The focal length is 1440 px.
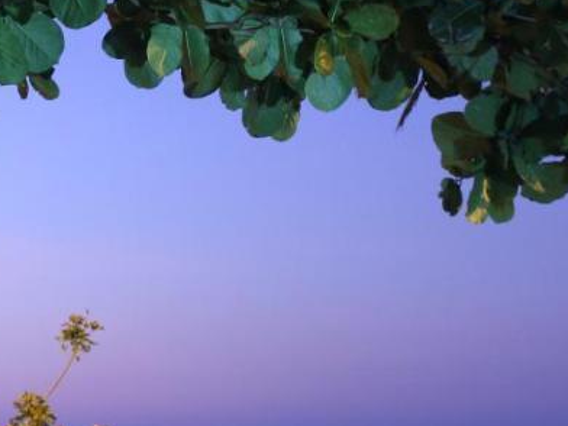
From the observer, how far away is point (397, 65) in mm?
1299

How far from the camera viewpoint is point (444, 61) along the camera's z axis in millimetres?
1382

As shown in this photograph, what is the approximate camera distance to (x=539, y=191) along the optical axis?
4.46 ft

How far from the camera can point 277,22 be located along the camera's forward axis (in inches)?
45.0

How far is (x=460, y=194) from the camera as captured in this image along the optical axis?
4.75 ft

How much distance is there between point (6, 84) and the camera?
1204mm

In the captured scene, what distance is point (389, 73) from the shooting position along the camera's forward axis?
1297mm

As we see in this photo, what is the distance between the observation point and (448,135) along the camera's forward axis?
1.35m

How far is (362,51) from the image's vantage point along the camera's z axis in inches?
46.4
